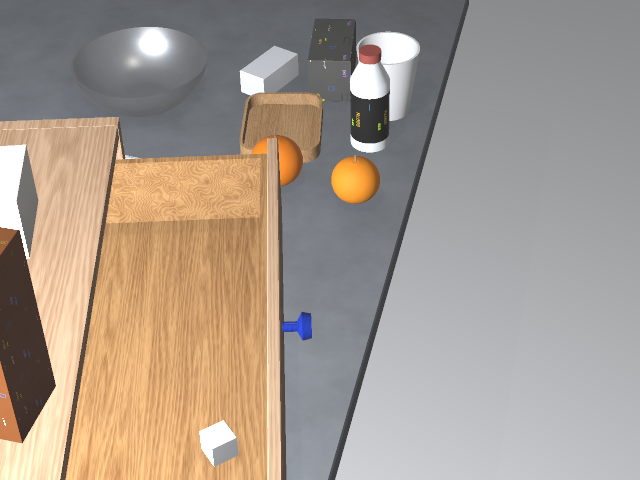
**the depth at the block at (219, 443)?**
Approx. 110cm

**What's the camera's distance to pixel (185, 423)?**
Approx. 116cm

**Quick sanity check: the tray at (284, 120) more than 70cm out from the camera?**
Yes

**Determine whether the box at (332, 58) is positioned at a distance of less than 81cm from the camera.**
No

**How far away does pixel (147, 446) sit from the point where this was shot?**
Approx. 113cm

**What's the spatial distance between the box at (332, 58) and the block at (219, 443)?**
Approx. 81cm

